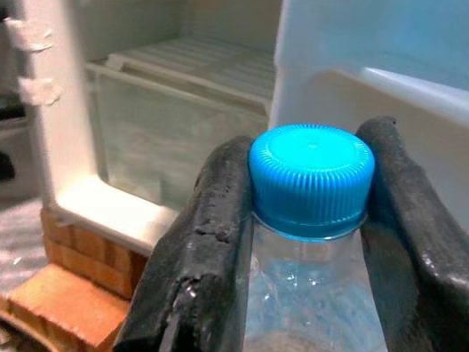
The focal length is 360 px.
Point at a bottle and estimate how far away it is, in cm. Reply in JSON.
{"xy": [311, 309], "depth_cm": 10.7}
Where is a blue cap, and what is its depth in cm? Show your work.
Position in the image: (311, 170)
Opposite edges: (253, 182), (370, 182)
Size in pixels = 370 − 253 = 117 px
Actual size ≈ 2.6 cm
Distance from the camera = focal length × actual size / size in pixels = 360 × 2.6 / 117 = 8.0 cm
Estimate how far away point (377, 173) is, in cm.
7.9
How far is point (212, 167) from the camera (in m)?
0.082
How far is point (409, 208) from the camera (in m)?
0.066
